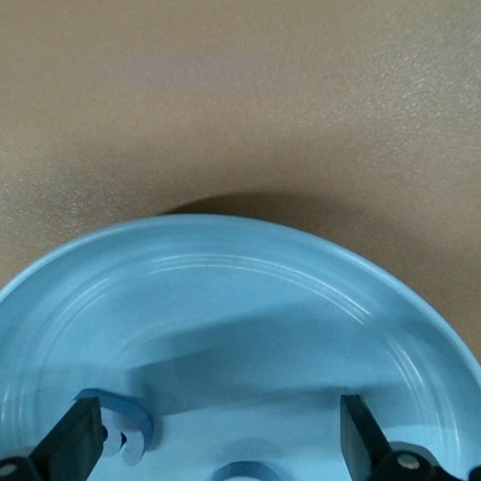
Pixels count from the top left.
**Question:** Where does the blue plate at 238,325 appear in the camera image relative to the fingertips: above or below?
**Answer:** above

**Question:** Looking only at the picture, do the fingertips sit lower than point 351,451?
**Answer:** no

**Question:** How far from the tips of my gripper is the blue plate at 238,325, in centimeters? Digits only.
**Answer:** 3.8

